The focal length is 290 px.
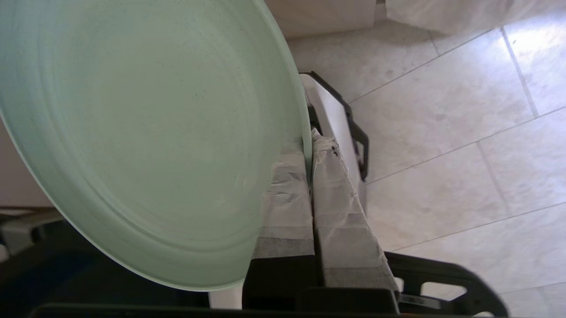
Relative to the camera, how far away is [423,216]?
3.783 feet

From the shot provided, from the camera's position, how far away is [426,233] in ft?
3.86

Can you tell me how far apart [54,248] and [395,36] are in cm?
104.1

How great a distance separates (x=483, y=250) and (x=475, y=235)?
0.252 feet

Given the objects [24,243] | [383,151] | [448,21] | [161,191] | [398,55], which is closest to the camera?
[161,191]

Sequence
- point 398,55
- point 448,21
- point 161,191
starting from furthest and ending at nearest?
1. point 398,55
2. point 448,21
3. point 161,191

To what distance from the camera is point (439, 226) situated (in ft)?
3.77

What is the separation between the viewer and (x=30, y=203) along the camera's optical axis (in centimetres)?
44.9

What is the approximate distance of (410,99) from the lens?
1016 millimetres

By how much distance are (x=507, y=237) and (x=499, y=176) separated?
0.857 feet

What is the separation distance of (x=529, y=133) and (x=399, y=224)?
556 millimetres

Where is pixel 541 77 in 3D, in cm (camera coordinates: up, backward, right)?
(26.2, -88.6, 80.3)

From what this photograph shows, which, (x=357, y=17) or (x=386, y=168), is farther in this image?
(x=386, y=168)

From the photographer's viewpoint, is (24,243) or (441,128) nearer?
(24,243)

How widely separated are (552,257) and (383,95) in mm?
889

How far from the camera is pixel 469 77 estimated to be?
94.0 cm

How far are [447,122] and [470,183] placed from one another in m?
0.26

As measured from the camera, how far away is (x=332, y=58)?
3.443ft

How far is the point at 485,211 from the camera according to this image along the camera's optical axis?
1077mm

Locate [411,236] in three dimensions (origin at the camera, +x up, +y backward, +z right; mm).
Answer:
(-321, -1201, 534)

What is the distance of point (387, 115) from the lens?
3.478ft

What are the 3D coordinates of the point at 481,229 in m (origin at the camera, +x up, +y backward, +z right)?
(-0.269, -1.104, 0.768)

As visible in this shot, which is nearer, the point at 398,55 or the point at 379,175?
the point at 398,55
